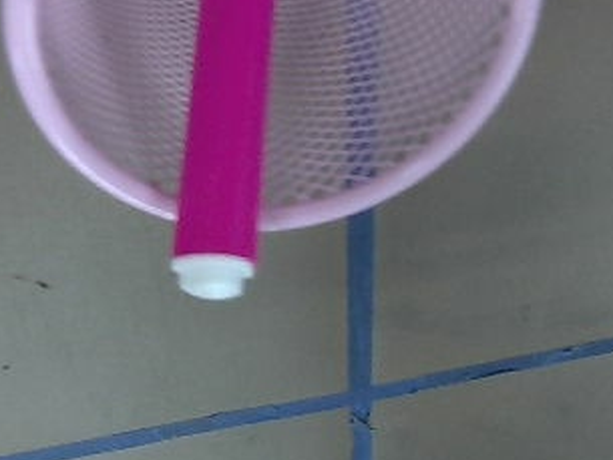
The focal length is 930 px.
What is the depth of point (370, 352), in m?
0.375
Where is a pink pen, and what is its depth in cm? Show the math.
Location: (216, 236)
Endpoints: (195, 49), (271, 58)
Size in pixels = sqrt((271 - 195)^2 + (58 - 49)^2) = 77 px
True size ≈ 1.4 cm
Depth = focal length * true size / size in pixels = 930 * 1.4 / 77 = 16.9 cm
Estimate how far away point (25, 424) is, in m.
0.359
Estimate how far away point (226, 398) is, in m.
0.375
